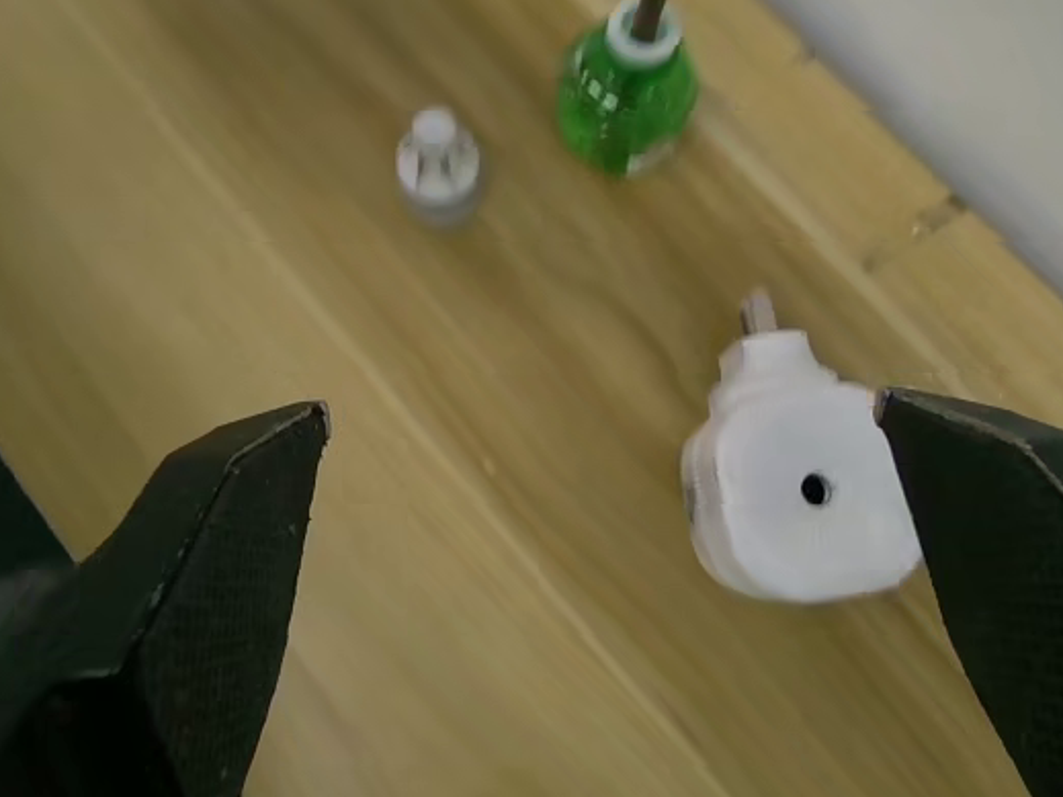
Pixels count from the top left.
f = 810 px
Q: In the real world, how wide is the small whitish cap (cm)? Answer in JSON.
A: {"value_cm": 2.8}
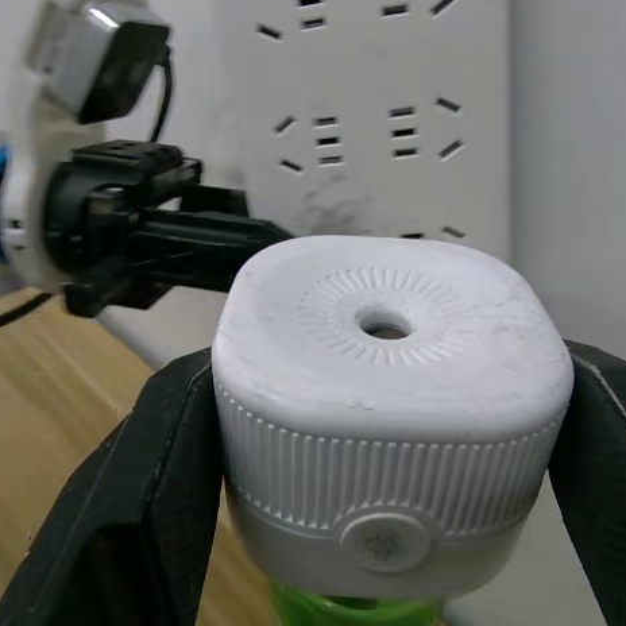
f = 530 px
Q: In the real world, how wide is the mosquito repellent heater (cm)? Answer in JSON.
A: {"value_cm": 4.9}
